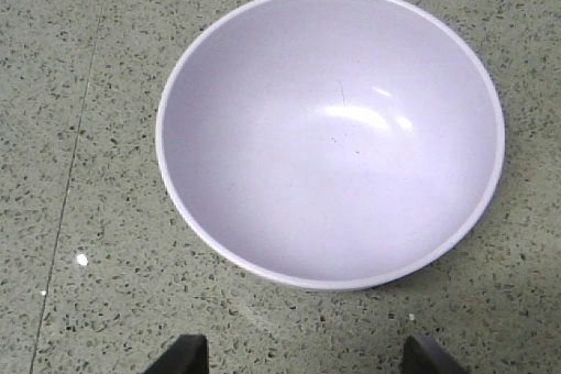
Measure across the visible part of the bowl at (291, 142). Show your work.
Actual size ~ 13.1 cm
Edge pixels: (155, 142), (504, 142)
Apparent size = 504 - 155 = 349 px
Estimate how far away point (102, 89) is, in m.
0.29
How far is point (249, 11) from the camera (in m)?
0.23
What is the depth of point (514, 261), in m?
0.25
